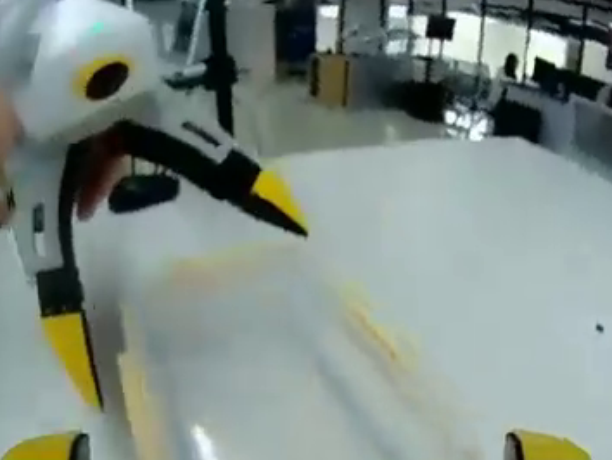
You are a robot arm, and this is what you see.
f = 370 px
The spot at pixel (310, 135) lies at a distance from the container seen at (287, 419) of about 339.5 centimeters.
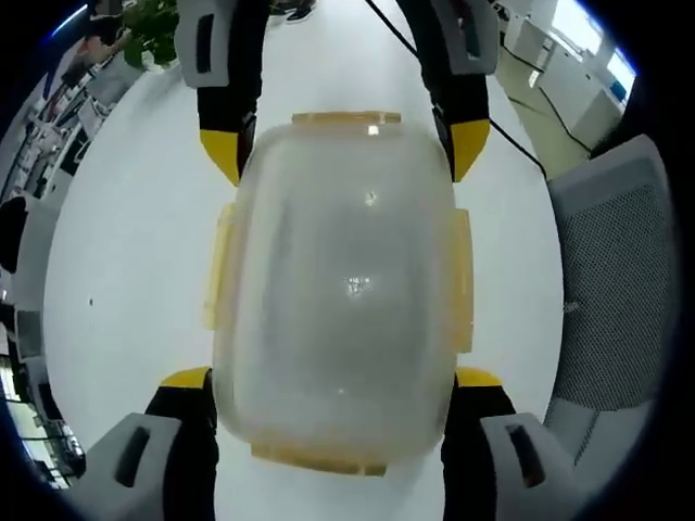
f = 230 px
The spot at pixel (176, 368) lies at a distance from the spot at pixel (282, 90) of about 33.0 centimeters.
